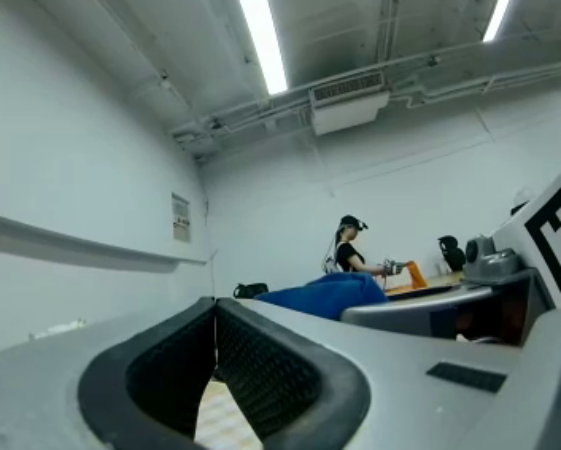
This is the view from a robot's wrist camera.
**How much farther into the scene does the point at (274, 105) lie than the point at (19, 337) in m? Format: JSON**
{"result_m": 1.91}

**How much farther into the scene does the point at (326, 151) lie than the point at (224, 78) in m? Format: JSON**
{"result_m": 0.87}

**How much farther into the scene does the point at (212, 250) lie than the point at (115, 186) in m? Format: JSON**
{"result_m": 1.49}

**camera to the point at (232, 215) distance pls
(in m) Format: JSON**
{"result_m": 3.00}

**Length of the straight line joining the point at (274, 105) and the point at (326, 151) in m? Format: JSON**
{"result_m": 0.88}

